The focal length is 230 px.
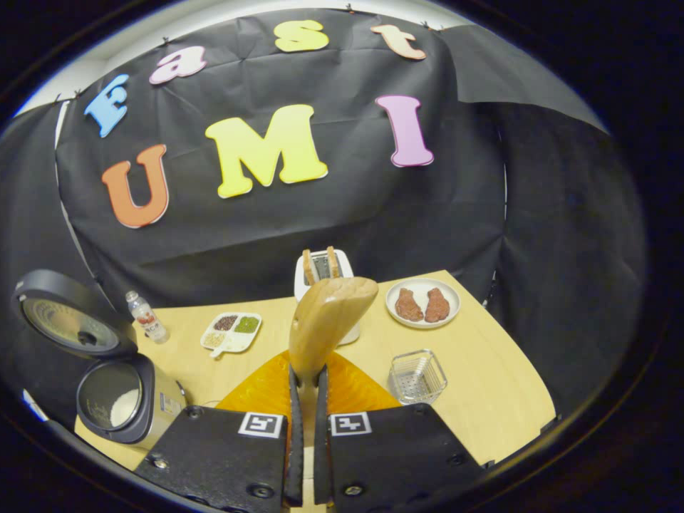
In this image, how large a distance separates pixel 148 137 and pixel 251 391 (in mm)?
862

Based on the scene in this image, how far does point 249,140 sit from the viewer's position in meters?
0.593

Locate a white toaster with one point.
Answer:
[320, 274]

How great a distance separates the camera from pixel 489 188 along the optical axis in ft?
2.520

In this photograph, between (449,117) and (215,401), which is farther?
(449,117)

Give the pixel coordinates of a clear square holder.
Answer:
(417, 377)

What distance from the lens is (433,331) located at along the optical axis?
49.3 cm

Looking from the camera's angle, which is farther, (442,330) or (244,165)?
(244,165)

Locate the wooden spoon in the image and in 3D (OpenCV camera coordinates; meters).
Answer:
[328,318], at (-0.005, 0.029, 0.092)

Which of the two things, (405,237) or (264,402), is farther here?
(405,237)

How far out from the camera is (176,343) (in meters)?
0.476

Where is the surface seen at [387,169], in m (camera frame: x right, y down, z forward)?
(0.162, -0.323, 0.702)

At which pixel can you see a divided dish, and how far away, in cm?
[232, 330], 52.9 cm

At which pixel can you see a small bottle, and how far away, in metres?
[147, 326], 0.418 metres

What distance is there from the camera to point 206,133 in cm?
53.5

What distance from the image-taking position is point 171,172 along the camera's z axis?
1.773 feet

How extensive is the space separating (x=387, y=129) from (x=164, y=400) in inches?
38.27

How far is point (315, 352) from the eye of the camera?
0.326 feet

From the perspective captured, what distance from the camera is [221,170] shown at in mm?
604

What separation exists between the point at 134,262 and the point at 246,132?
673 mm

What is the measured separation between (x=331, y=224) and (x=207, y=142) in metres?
0.520

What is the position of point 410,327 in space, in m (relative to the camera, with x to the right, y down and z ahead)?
(0.173, 0.194, 0.522)
